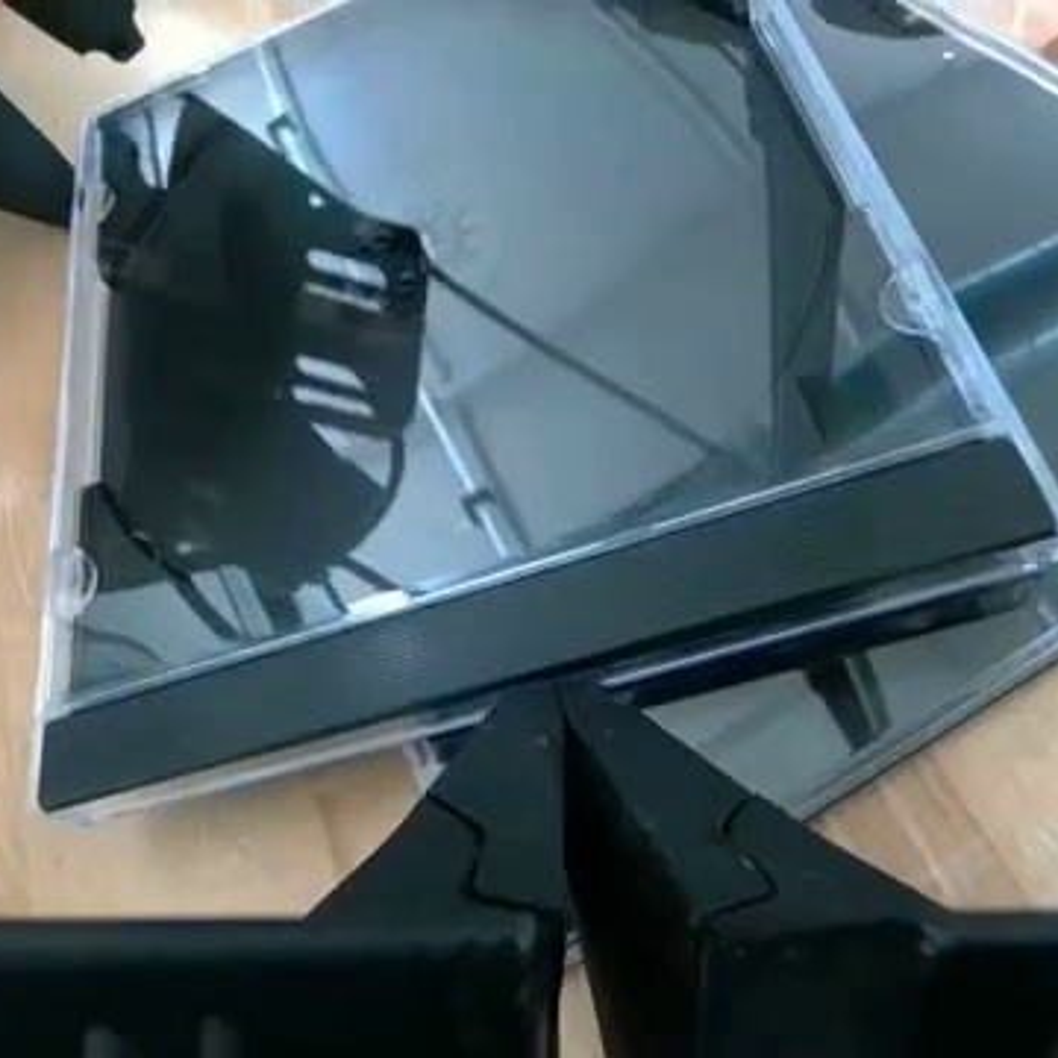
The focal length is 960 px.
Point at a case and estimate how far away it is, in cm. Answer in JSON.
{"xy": [498, 263], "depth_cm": 16.5}
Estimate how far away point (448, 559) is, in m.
0.141
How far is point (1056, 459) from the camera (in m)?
0.118
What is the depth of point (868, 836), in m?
0.107
